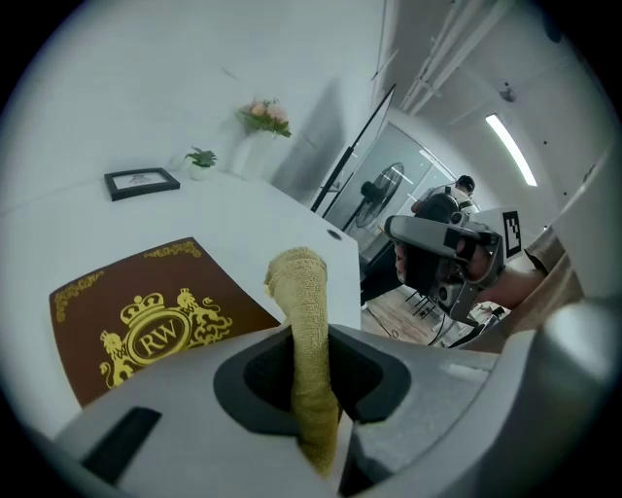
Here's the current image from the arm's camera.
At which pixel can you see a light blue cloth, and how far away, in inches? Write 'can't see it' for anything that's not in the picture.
can't see it
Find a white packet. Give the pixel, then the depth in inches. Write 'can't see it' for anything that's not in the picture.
can't see it
Does this frame include the cloth? Reply YES or NO.
YES
